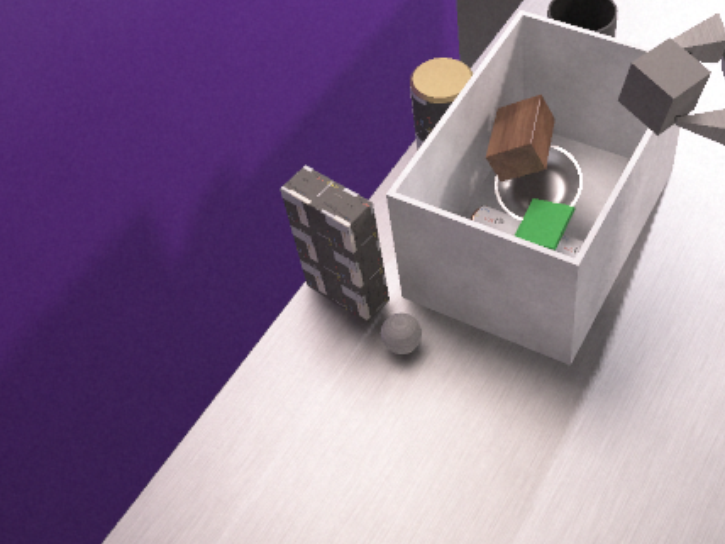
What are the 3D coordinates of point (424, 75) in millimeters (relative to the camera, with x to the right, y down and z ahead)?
(71, -224, 1163)

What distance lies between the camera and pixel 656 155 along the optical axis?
1.050 m

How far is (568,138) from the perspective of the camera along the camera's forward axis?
4.013 feet

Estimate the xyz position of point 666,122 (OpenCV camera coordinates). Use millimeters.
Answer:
(234, -115, 768)

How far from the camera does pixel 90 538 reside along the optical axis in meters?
1.584

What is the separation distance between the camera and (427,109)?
1.153 metres

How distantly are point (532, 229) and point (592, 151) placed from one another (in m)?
0.198

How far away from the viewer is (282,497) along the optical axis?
0.989 metres

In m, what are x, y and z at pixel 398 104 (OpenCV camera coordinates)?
(0.070, -0.318, 1.936)

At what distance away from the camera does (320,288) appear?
1119 millimetres

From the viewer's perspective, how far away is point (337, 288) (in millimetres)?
1088

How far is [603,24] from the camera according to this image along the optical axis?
4.058ft

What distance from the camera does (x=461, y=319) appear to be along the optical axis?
1.082 m

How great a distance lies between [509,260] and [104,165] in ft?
1.912
